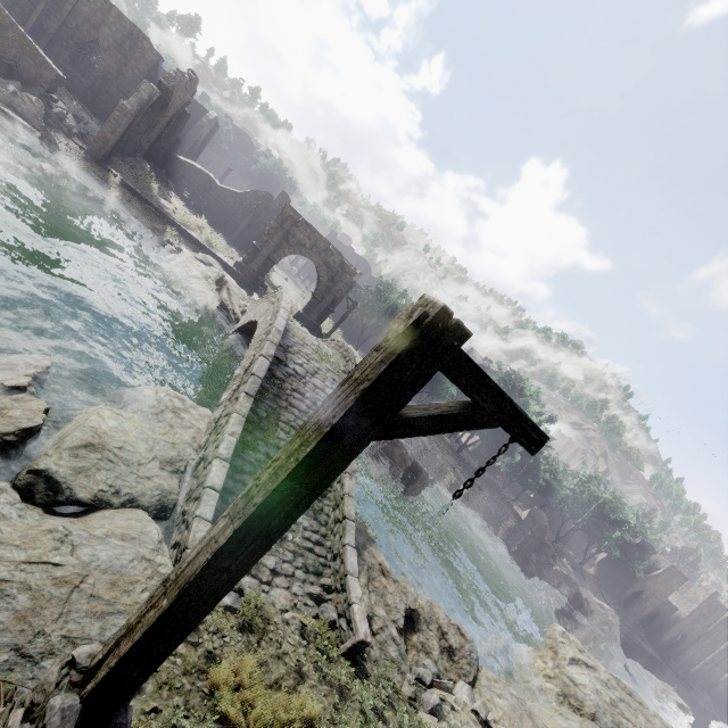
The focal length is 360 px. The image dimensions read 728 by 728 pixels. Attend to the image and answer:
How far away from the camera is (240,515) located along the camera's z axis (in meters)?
2.27

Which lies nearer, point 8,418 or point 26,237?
point 8,418

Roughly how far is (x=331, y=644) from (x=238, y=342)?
47.4 ft

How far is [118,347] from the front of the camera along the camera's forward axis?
500 inches

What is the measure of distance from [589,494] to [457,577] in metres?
40.0

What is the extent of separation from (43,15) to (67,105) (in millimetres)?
9287

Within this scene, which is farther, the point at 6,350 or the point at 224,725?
the point at 6,350

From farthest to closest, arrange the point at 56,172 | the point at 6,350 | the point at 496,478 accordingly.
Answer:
the point at 496,478, the point at 56,172, the point at 6,350

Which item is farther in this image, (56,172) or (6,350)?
(56,172)

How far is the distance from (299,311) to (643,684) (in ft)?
159

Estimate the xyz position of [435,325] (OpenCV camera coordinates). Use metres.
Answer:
(0.39, -0.21, 2.02)

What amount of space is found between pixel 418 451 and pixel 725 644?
6802 cm

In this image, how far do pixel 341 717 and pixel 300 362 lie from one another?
30.1ft

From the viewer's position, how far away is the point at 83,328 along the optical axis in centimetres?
1202

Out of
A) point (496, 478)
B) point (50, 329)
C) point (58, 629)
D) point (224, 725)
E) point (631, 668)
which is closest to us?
point (58, 629)

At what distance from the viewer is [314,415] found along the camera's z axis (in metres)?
2.32

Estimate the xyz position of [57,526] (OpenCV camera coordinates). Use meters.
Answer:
(-4.09, 2.16, 4.86)

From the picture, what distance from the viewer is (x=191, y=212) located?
98.4 ft

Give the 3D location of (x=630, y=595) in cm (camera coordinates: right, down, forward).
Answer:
(4294, 3726, 5859)

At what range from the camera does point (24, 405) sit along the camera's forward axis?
20.9ft

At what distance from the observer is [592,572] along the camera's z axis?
59.9 metres

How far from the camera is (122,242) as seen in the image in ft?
64.0

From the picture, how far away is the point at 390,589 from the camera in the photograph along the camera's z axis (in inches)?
393
